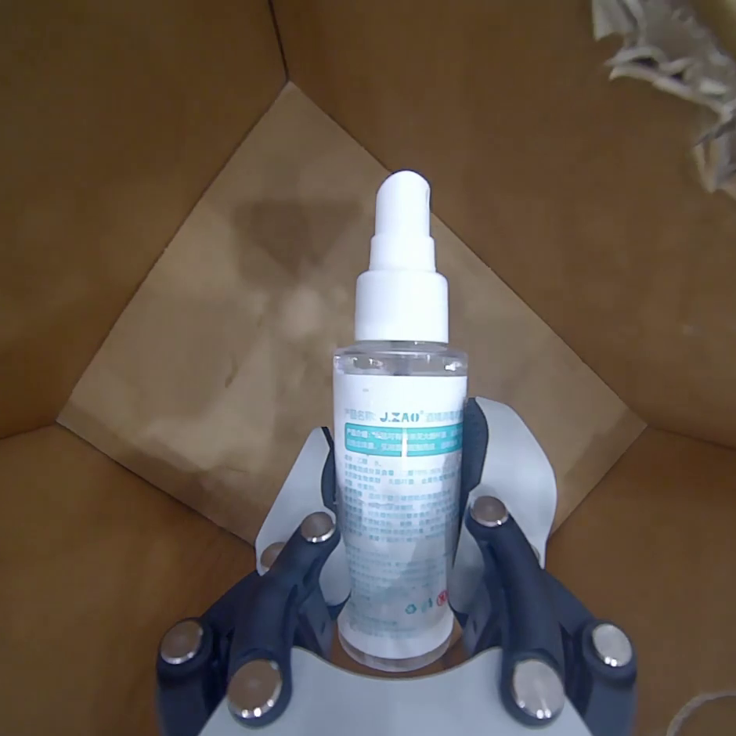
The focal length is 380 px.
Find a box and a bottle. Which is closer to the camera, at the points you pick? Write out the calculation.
Box: at (663, 257), depth ≈ 11.9 cm
Bottle: at (398, 383), depth ≈ 9.5 cm
Depths: 9.5 < 11.9
Closer: bottle
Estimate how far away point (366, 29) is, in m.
0.116
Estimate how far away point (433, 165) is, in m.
0.166
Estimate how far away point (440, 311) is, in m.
0.105
